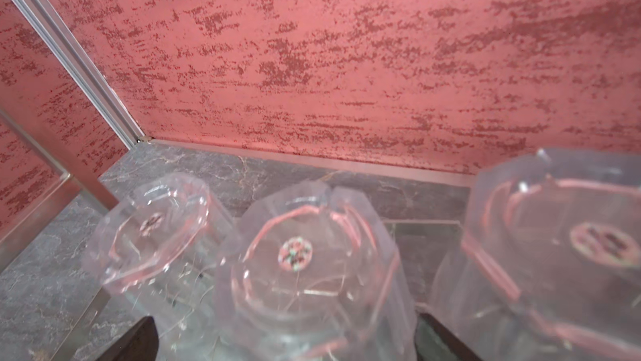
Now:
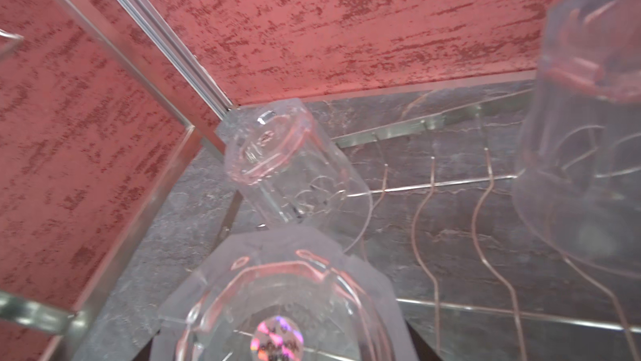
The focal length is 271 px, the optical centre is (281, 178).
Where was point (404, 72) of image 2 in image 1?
[316, 145]
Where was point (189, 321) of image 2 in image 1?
moved
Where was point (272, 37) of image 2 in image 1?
[192, 81]
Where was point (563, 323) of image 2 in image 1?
out of view
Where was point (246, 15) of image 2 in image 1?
[165, 52]
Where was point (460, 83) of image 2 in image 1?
[361, 169]
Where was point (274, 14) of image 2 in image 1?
[195, 61]
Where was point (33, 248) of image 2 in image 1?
out of view
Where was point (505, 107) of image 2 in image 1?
[394, 202]
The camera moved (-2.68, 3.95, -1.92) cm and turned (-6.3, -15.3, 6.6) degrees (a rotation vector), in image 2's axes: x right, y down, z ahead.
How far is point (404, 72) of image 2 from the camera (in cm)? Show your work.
Match in image 1: (316, 145)
Lens distortion: small, but non-square pixels can throw off triangulation
Depth ≈ 35.9 cm
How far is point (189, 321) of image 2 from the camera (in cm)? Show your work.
Match in image 1: it moved, so can't triangulate
Depth ≈ 7.0 cm
